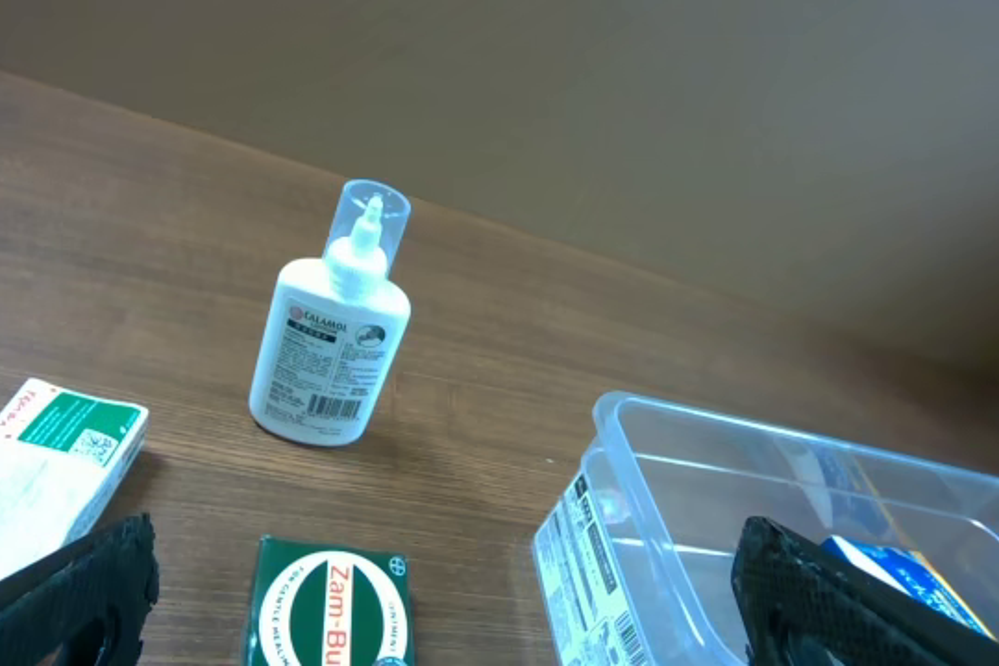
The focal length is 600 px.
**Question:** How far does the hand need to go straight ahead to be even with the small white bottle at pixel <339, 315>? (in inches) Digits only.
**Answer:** 6.7

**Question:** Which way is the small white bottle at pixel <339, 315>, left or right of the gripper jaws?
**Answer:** left

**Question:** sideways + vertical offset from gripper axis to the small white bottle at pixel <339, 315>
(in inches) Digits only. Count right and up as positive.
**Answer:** (-1.9, -1.4)

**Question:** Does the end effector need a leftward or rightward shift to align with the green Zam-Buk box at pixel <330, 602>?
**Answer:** left

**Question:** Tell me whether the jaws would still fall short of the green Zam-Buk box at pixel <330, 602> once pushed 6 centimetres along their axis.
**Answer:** Yes.

